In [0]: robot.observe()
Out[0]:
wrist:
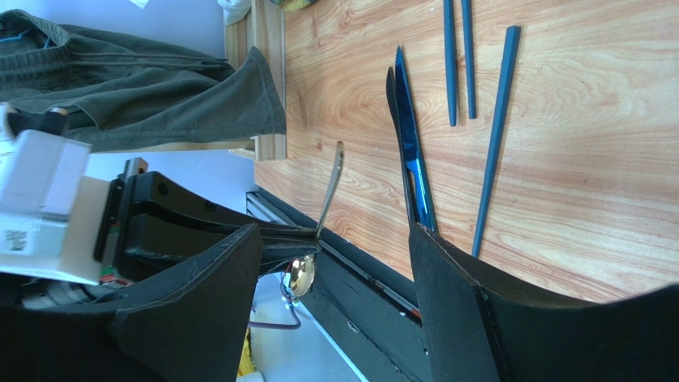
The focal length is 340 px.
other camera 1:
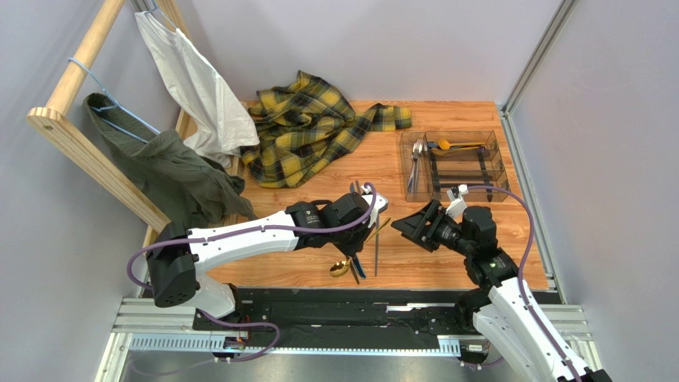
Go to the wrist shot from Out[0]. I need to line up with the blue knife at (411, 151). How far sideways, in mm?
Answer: right by 71 mm
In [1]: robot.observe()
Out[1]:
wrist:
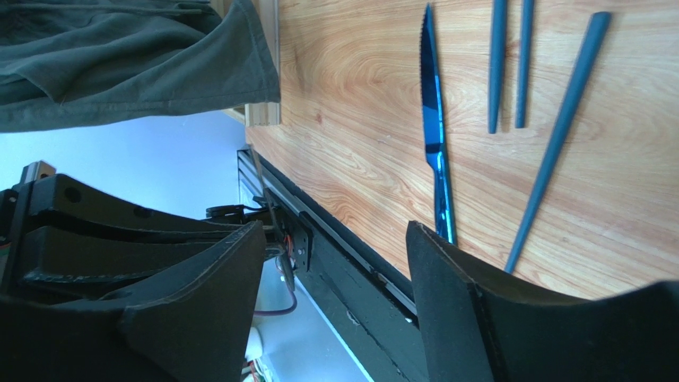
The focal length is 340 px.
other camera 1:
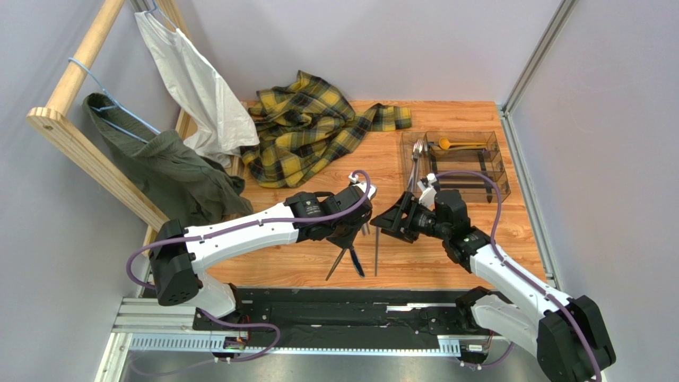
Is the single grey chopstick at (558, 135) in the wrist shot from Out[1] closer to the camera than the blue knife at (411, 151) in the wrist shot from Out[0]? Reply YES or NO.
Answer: YES
